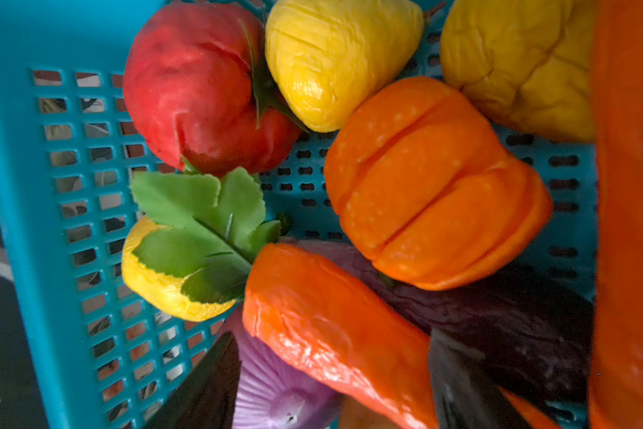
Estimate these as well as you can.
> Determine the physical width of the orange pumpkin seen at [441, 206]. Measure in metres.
0.065 metres.
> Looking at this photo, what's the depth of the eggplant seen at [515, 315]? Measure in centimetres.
9.7 centimetres.
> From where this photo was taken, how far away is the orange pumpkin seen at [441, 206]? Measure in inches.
3.5 inches.
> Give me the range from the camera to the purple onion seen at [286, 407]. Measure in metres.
0.118 metres.
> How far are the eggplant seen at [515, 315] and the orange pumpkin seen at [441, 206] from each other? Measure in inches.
1.8 inches.
